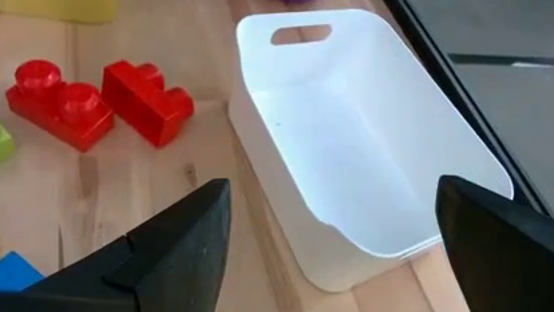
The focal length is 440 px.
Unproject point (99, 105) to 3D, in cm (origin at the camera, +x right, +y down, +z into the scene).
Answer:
(-11.8, -3.5, 29.7)

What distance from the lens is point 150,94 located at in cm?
31.0

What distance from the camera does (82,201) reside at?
11.39 inches

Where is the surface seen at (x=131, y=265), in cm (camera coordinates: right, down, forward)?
(-2.1, 1.6, 6.6)

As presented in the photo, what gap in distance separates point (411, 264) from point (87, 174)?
0.783 feet

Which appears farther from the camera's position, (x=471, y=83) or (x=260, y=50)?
(x=471, y=83)

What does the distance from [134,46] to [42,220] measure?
0.558 feet

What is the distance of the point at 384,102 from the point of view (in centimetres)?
37.1

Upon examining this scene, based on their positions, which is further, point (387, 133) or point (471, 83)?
point (471, 83)

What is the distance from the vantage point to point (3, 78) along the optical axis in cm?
32.6

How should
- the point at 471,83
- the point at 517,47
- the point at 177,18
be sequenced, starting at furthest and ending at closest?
the point at 517,47 > the point at 471,83 > the point at 177,18

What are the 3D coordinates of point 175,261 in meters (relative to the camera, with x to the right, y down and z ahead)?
(-0.016, 0.017, 0.072)

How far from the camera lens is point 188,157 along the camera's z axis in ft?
1.079

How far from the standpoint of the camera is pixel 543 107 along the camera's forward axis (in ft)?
6.755

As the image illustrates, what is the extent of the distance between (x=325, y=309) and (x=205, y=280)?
8.68 inches

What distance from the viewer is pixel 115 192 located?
0.299 m

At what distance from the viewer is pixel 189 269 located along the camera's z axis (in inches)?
3.07

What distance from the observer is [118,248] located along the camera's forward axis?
7.2 cm

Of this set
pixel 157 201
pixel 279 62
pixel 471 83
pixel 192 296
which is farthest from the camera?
pixel 471 83

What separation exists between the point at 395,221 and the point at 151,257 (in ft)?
0.963

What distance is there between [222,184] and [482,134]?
1.250 feet

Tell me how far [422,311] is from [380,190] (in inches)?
3.72

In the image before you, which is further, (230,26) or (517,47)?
(517,47)
